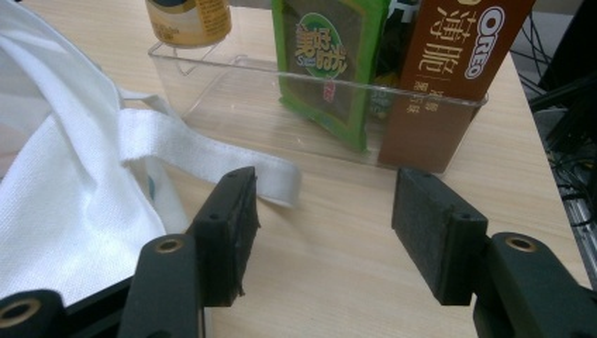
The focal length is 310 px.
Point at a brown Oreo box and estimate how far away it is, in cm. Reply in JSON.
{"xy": [465, 31], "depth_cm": 17.1}
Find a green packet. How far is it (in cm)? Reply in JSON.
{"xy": [325, 31], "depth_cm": 22.0}
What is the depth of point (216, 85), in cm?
25.4
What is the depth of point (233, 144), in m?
0.29
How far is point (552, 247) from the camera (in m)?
0.21
